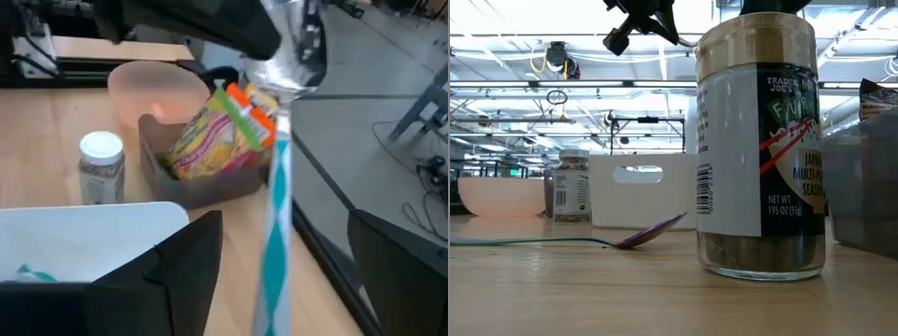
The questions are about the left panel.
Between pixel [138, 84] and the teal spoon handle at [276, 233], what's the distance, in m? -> 0.527 m
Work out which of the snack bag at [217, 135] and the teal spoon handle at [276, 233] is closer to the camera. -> the teal spoon handle
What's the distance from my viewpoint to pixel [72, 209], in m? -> 0.324 m
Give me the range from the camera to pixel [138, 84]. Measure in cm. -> 57.1 cm
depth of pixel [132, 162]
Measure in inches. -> 19.4 in
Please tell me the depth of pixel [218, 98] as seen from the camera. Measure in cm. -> 45.5 cm
